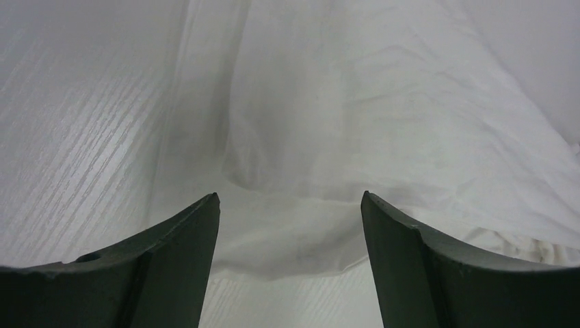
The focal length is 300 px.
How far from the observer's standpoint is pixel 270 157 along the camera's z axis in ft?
0.605

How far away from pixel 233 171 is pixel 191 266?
7.9 cm

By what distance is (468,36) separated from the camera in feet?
0.762

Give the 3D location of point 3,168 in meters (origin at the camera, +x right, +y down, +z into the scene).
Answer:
(-0.136, 0.001, 0.137)

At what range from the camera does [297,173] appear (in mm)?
193

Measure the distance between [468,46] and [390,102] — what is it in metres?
0.088

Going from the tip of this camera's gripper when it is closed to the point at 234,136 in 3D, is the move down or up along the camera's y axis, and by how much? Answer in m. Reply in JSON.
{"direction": "up", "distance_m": 0.035}

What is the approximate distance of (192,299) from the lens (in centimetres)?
10.7

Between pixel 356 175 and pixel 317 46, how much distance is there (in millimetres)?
90

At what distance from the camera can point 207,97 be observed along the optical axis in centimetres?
16.6

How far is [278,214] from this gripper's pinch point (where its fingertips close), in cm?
4.5

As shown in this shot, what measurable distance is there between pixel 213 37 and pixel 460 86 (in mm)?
193

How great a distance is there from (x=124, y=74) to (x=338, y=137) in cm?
12.9

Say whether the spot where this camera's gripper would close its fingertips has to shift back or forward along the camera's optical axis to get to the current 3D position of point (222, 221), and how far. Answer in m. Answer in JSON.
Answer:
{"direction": "forward", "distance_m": 0.029}

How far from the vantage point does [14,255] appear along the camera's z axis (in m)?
0.143

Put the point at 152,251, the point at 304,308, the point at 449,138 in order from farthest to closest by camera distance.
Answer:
the point at 449,138
the point at 304,308
the point at 152,251

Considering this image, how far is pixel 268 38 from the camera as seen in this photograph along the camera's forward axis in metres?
0.174

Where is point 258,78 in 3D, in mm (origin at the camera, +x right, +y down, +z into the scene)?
(-21, -52, 175)

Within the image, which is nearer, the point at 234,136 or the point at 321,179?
the point at 234,136

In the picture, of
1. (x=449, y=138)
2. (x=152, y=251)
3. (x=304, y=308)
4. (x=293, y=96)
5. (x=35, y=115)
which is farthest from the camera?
(x=449, y=138)

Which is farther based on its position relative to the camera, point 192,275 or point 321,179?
point 321,179

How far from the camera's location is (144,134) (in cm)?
15.7

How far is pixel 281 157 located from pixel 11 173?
13.5 cm

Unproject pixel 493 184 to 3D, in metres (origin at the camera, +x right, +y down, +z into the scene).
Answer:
(0.180, 0.018, 0.267)

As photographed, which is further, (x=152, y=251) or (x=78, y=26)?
(x=78, y=26)

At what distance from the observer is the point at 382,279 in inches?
4.59

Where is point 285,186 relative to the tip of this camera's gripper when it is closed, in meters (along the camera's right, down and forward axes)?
(-0.004, -0.004, 0.042)
